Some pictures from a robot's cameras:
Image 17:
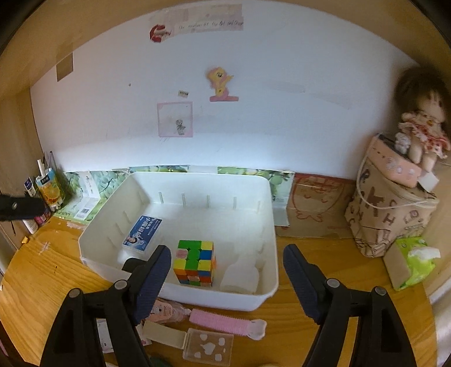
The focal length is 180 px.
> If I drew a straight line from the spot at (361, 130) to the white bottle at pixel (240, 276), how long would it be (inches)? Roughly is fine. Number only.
14
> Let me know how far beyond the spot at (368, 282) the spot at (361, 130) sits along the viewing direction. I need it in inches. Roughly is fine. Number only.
2
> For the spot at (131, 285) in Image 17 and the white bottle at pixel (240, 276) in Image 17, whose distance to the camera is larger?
white bottle at pixel (240, 276) in Image 17
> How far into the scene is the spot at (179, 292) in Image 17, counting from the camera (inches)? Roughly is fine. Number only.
7
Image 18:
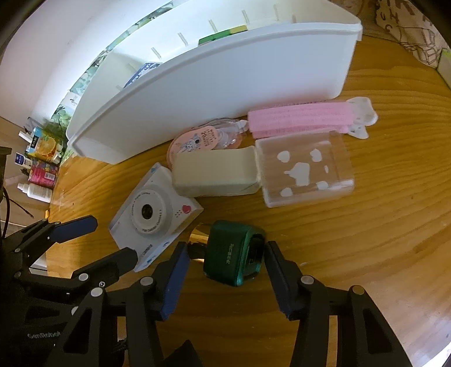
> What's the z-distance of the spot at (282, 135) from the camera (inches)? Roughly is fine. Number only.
5
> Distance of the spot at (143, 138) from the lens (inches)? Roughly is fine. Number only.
7
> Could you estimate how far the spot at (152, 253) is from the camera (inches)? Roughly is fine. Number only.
5
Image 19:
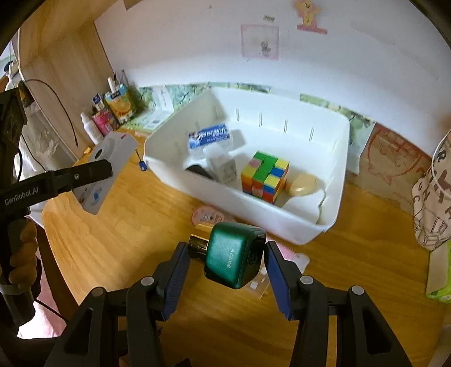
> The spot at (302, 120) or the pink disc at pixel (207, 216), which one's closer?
pink disc at pixel (207, 216)
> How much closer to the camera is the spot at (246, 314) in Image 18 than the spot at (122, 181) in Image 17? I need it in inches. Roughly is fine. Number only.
11
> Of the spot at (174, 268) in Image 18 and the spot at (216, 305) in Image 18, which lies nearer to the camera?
spot at (174, 268) in Image 18
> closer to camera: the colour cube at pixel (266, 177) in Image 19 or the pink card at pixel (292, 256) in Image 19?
pink card
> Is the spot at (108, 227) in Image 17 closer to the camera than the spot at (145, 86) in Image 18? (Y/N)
N
